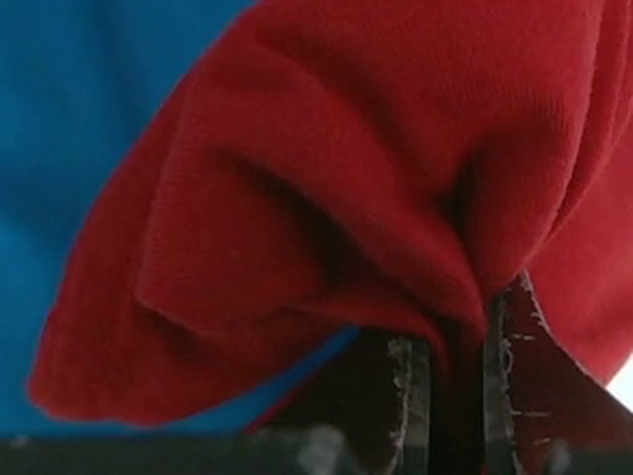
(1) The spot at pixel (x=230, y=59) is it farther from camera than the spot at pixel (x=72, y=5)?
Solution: no
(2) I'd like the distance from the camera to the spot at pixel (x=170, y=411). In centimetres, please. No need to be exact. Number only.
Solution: 12
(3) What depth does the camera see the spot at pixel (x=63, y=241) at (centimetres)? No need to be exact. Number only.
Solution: 26
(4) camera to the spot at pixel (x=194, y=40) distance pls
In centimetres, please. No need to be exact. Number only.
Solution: 26
